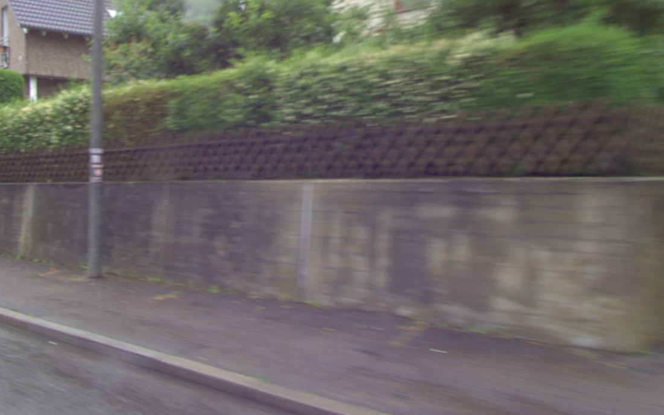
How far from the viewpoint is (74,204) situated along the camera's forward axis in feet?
29.2

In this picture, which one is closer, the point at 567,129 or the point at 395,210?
the point at 567,129

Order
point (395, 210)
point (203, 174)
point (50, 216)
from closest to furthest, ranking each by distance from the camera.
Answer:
point (395, 210), point (203, 174), point (50, 216)

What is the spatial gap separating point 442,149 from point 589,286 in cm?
178

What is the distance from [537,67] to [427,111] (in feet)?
3.65

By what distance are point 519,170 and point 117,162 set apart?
18.7 ft

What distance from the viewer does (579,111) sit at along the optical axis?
5009 millimetres

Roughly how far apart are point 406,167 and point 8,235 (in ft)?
25.3

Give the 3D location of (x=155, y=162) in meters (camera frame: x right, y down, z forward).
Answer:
(-2.57, -0.64, 8.45)

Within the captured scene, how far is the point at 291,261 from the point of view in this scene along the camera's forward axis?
6.49 m

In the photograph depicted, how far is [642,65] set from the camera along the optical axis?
508 centimetres

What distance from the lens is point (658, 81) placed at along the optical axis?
5282 millimetres

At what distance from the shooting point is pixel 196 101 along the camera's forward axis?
7649 mm

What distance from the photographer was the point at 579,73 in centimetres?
513

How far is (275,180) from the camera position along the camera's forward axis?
6.98 metres

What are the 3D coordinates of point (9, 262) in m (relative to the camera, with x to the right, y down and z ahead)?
(-5.56, 0.94, 9.82)

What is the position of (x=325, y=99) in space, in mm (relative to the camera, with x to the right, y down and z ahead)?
(-78, -1140, 6514)

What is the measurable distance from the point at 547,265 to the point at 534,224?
33 cm

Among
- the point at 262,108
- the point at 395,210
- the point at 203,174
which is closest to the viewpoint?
the point at 395,210

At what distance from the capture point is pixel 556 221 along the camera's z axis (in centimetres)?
505

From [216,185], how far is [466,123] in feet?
10.4

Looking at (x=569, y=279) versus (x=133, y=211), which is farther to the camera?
(x=133, y=211)

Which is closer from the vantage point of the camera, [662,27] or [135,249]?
[662,27]
